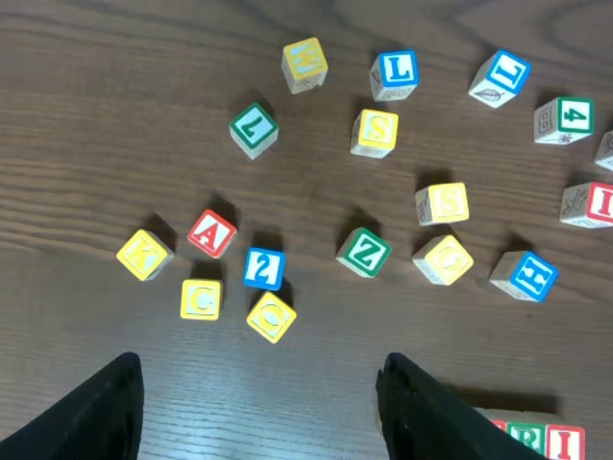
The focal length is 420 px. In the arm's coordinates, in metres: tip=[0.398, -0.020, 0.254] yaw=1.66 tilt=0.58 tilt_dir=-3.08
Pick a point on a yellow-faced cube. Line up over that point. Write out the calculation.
Yellow-faced cube: at (272, 314)
Going straight down, the gripper lands at: (249, 306)
Error right in the image ≈ 0.018 m
Error up in the image ≈ -0.005 m
Image right, in the arm's axes = (cos(yaw), sin(yaw)) = (cos(1.66), sin(1.66)) = (-0.089, 0.996)
Image up, in the arm's axes = (-sin(yaw), cos(yaw)) = (-0.996, -0.089)
Move = error right * image right + error up * image up = 0.018 * (-0.089, 0.996) + (-0.005) * (-0.996, -0.089) = (0.003, 0.018) m
Goal = tip + move = (0.398, -0.020) + (0.003, 0.018) = (0.401, -0.002) m
Distance to move = sqrt(0.003^2 + 0.018^2) = 0.018 m
Lined up already (within 0.02 m)? 0.018 < 0.02, so yes
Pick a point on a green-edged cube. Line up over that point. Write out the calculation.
Green-edged cube: at (363, 254)
Going straight down, the gripper lands at: (249, 306)
Error right in the image ≈ 0.089 m
Error up in the image ≈ 0.042 m
Image right, in the arm's axes = (cos(yaw), sin(yaw)) = (cos(1.66), sin(1.66)) = (-0.089, 0.996)
Image up, in the arm's axes = (-sin(yaw), cos(yaw)) = (-0.996, -0.089)
Move = error right * image right + error up * image up = 0.089 * (-0.089, 0.996) + 0.042 * (-0.996, -0.089) = (-0.050, 0.085) m
Goal = tip + move = (0.398, -0.020) + (-0.050, 0.085) = (0.348, 0.065) m
Distance to move = sqrt((-0.050)^2 + 0.085^2) = 0.099 m
Lined up already (within 0.02 m)? 0.099 >= 0.02, so no
